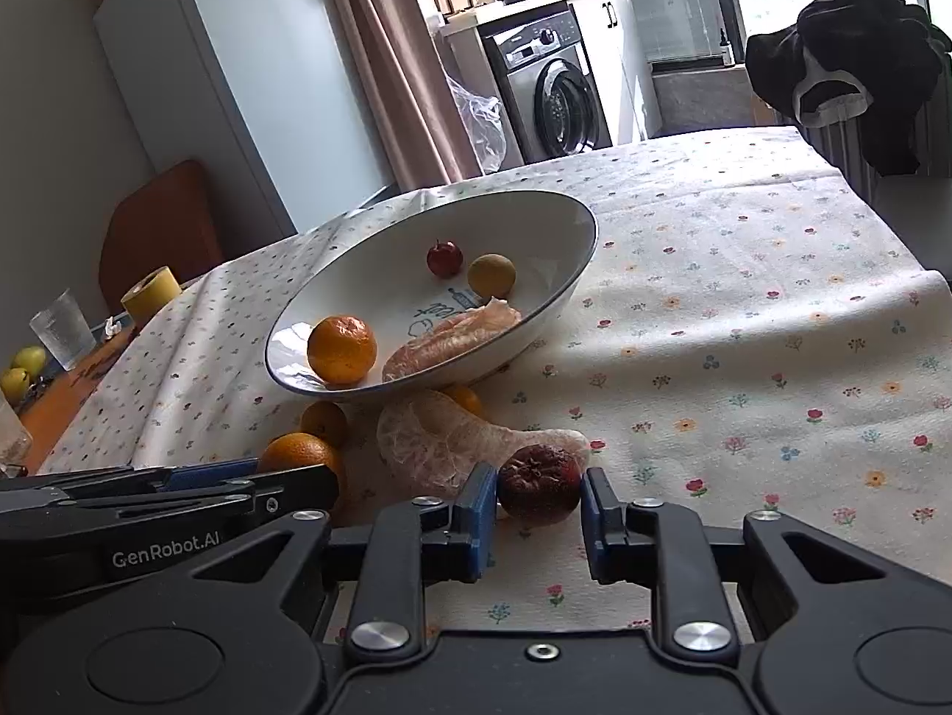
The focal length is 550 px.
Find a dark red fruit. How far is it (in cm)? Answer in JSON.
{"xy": [541, 476], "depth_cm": 13.6}
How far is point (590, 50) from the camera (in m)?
2.021
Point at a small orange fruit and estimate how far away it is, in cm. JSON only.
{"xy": [340, 347], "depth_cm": 28.2}
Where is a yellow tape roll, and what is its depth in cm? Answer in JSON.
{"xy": [157, 290], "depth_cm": 55.6}
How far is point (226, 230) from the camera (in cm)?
115.1
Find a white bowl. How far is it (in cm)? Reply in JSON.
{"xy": [381, 283], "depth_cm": 37.6}
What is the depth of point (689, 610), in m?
0.063
